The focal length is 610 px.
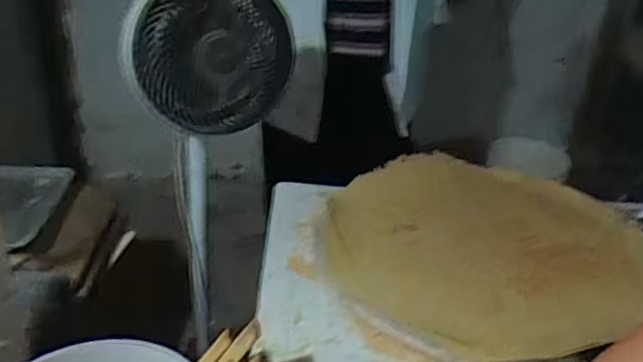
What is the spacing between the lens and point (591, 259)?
42.09 inches

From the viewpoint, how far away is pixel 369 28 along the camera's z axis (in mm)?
1486

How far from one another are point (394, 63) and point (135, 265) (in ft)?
2.872

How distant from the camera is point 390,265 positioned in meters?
1.033

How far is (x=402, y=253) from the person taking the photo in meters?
1.052

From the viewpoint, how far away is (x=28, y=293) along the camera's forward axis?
1.182m

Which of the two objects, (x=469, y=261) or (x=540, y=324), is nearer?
(x=540, y=324)

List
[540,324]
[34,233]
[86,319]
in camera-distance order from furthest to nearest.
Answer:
1. [86,319]
2. [34,233]
3. [540,324]

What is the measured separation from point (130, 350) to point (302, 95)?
28.98 inches

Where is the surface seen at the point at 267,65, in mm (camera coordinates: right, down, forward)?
(-108, -232, 1240)

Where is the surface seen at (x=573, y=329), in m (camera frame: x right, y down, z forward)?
(0.394, 0.233, 0.939)

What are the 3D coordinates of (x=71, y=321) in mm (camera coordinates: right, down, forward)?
(-617, 346, 1575)

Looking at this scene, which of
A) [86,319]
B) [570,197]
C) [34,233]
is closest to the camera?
[570,197]

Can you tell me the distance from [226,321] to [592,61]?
1.586m

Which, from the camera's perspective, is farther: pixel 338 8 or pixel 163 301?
pixel 163 301

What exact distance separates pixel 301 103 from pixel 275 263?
50.5 centimetres

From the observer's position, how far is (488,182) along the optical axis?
1243mm

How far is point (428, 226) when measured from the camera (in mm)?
1122

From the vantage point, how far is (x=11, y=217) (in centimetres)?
140.3

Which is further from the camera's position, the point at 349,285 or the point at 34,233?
the point at 34,233

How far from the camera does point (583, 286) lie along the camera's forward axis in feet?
3.352

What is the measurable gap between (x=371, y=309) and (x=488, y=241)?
0.278 m

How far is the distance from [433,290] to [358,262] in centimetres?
14.0
